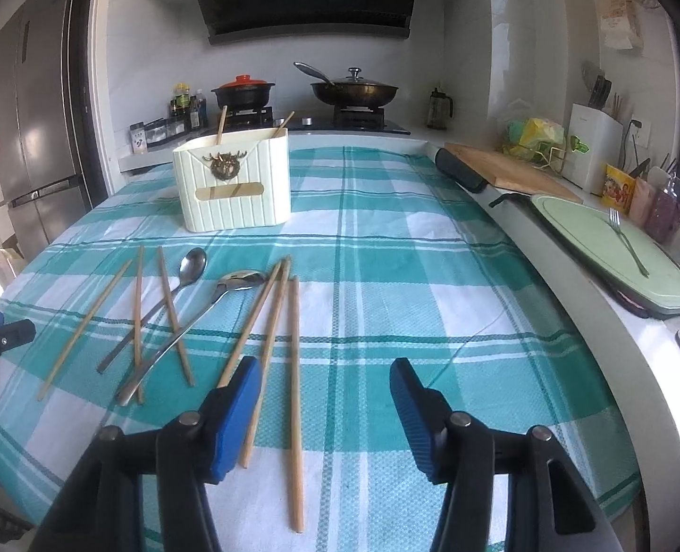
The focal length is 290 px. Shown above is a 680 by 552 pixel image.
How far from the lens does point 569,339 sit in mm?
222

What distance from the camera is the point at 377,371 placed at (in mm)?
207

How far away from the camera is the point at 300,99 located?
115.1cm

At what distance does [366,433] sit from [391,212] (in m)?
0.340

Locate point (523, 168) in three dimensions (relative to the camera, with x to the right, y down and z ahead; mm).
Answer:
(397, -231, 502)

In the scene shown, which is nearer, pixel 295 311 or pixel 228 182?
pixel 295 311

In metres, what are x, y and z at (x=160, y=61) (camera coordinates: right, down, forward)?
(-0.754, -0.942, 0.807)

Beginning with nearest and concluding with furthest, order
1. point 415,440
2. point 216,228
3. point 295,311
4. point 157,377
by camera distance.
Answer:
point 415,440 → point 157,377 → point 295,311 → point 216,228

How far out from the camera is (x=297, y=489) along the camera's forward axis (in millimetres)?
130

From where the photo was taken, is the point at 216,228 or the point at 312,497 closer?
the point at 312,497

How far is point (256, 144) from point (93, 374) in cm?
31.3

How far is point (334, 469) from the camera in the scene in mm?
144

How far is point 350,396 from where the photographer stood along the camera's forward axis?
0.620 feet

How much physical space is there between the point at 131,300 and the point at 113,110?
0.888m

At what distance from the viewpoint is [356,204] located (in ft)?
1.491

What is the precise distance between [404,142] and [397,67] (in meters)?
0.650

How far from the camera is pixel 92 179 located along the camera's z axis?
2.275 ft

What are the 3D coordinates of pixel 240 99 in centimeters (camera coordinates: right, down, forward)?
(-34.9, -64.5, 86.6)

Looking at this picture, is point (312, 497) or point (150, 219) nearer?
point (312, 497)

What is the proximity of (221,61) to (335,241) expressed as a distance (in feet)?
4.216

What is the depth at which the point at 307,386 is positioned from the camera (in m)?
0.195

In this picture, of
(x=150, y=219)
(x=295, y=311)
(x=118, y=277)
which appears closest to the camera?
(x=295, y=311)

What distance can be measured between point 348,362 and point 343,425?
0.178 ft
